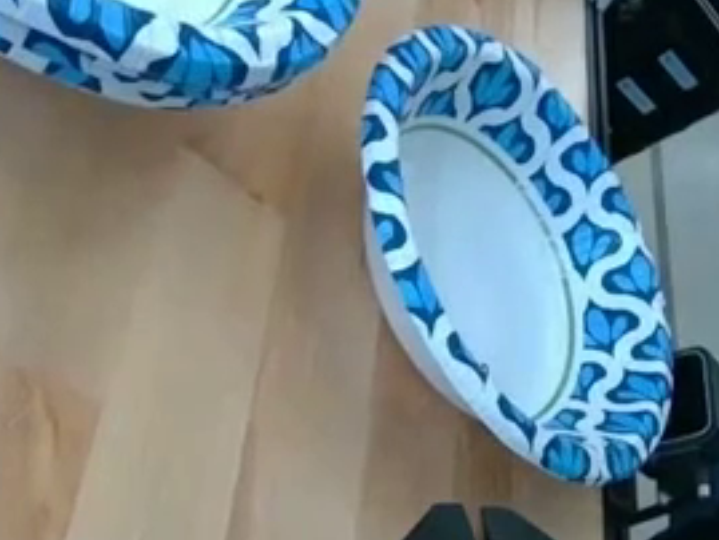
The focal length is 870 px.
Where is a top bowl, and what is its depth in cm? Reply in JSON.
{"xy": [514, 274], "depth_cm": 38.2}
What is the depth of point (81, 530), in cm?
21.0
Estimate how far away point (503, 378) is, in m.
0.35
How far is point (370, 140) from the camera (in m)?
0.27
